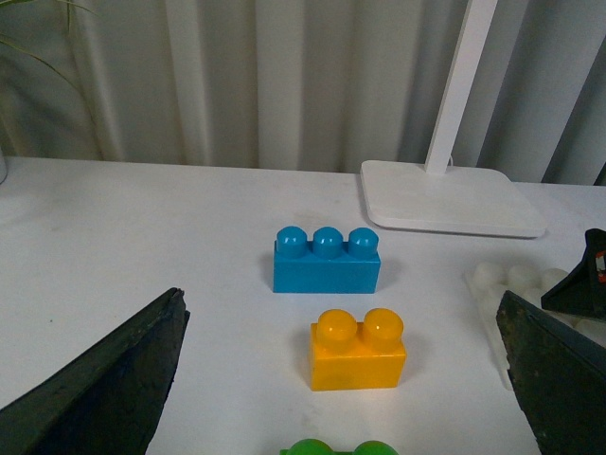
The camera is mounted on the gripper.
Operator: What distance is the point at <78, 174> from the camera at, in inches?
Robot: 21 in
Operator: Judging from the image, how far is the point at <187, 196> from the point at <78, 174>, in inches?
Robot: 7 in
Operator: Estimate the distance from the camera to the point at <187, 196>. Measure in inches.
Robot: 19 in
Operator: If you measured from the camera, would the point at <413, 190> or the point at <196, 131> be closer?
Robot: the point at <413, 190>
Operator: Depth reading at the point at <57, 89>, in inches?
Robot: 22 in
